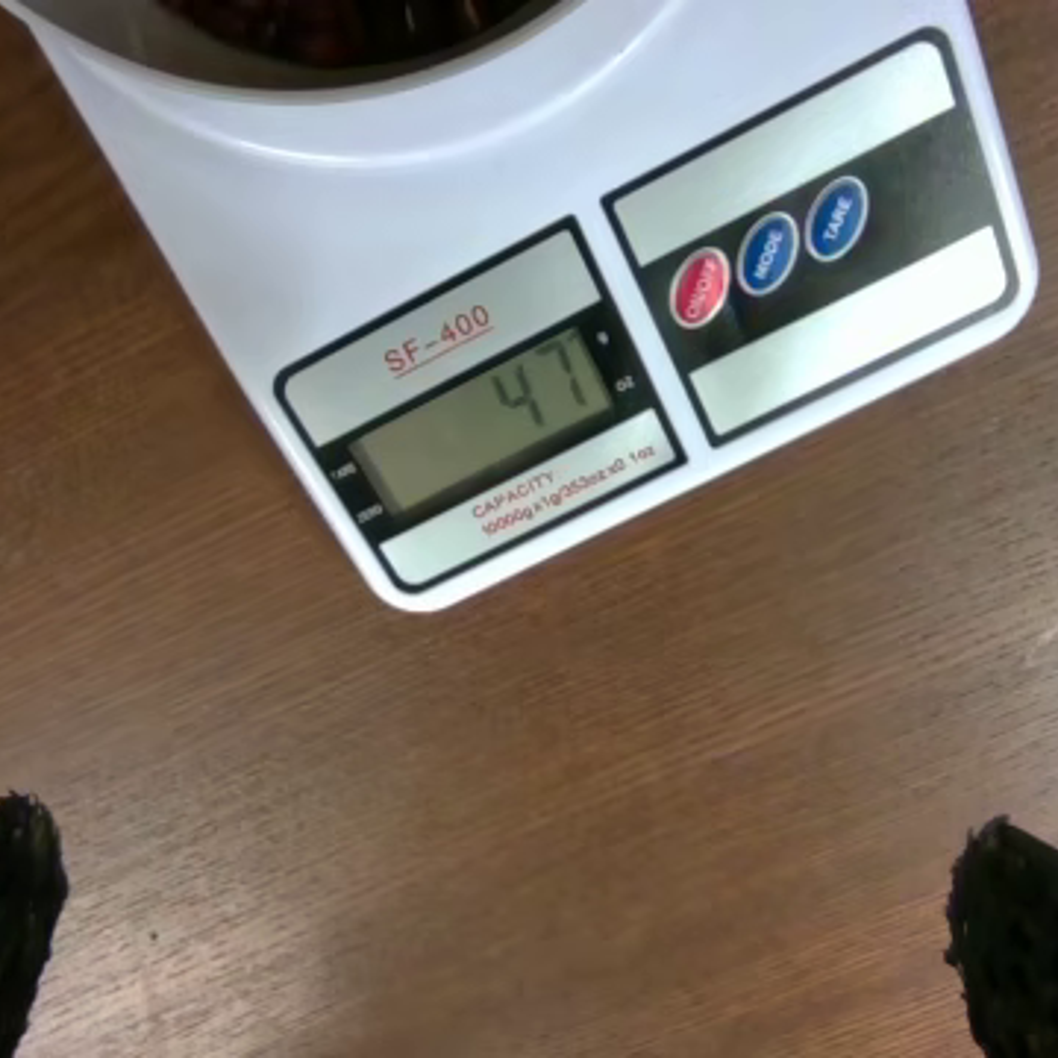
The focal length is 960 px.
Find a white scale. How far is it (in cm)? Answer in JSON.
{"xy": [565, 260], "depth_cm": 18.5}
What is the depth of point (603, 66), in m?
0.16
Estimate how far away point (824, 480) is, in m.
0.22
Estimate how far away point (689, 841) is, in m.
0.24
